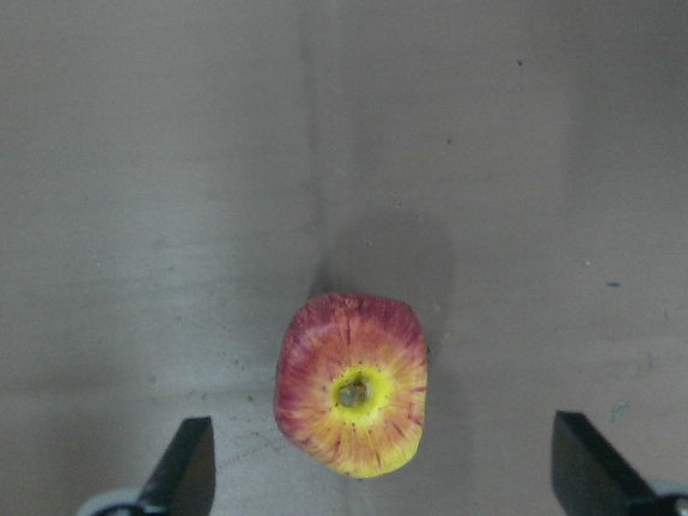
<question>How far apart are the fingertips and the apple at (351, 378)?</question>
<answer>approx 1.9 inches</answer>
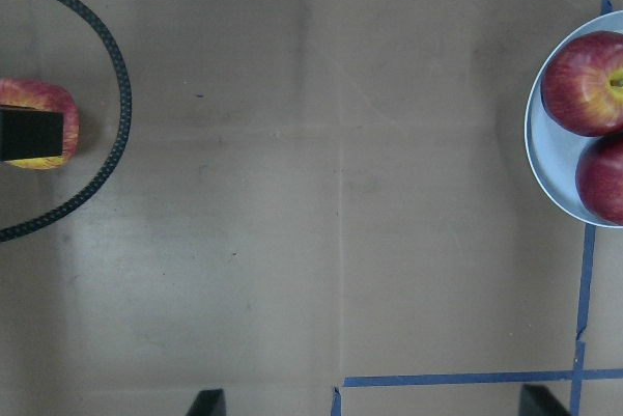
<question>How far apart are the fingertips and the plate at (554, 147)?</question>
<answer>approx 13.6 inches</answer>
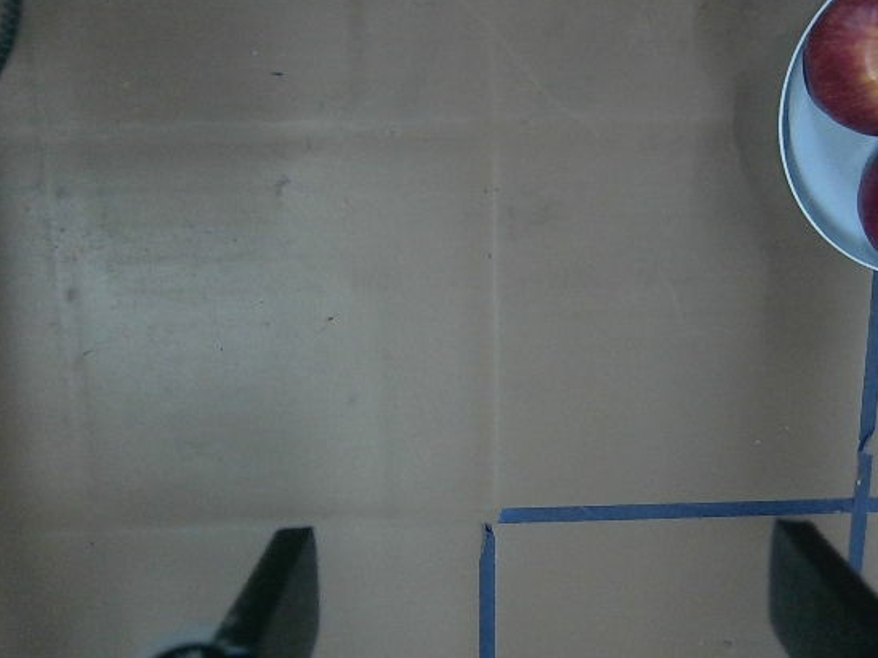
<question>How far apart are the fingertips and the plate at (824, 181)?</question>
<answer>approx 13.5 inches</answer>
